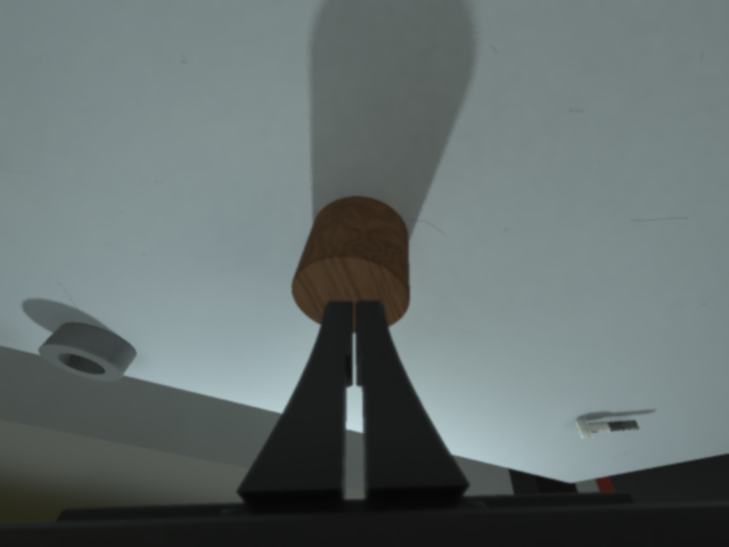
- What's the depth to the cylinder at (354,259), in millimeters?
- ~99 millimeters
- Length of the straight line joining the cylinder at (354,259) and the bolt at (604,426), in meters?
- ~0.28 meters
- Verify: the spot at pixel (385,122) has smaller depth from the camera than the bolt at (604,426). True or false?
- true
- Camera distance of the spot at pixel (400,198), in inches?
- ~5 inches
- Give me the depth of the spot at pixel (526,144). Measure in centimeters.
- ~11 centimeters
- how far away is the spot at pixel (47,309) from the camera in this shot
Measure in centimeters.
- ~21 centimeters
